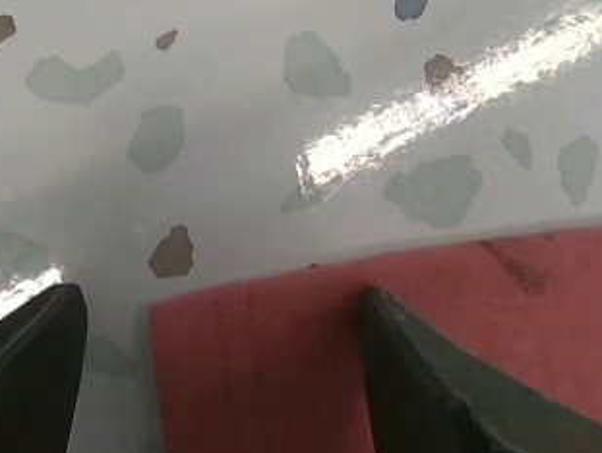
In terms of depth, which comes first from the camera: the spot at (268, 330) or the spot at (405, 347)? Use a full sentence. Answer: The spot at (268, 330) and the spot at (405, 347) differ in depth, and the closer of them is the spot at (405, 347).
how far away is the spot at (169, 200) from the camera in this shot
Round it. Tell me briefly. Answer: The spot at (169, 200) sits 15 centimetres from the camera.
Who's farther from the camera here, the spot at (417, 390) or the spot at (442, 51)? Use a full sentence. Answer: Of the pair the spot at (417, 390) and the spot at (442, 51), the one farther out is the spot at (442, 51).
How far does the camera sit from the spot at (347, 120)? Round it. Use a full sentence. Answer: Looking through the camera, the spot at (347, 120) is about 15 centimetres away.
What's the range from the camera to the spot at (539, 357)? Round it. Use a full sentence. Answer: The distance between the lens and the spot at (539, 357) is 16 centimetres.
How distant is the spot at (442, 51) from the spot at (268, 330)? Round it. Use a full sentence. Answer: The straight-line distance between the spot at (268, 330) and the spot at (442, 51) is 7 centimetres.
